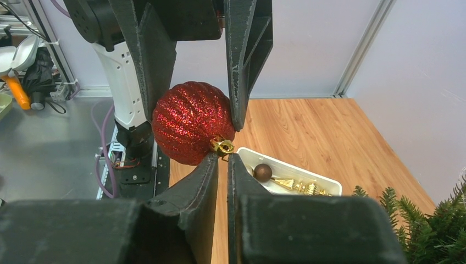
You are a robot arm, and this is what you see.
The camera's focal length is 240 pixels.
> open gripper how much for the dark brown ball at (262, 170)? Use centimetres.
Approximately 4.7cm.
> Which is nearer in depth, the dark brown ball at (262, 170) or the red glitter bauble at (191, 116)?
The red glitter bauble.
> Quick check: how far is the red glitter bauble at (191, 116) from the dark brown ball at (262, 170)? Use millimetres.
Approximately 486mm.
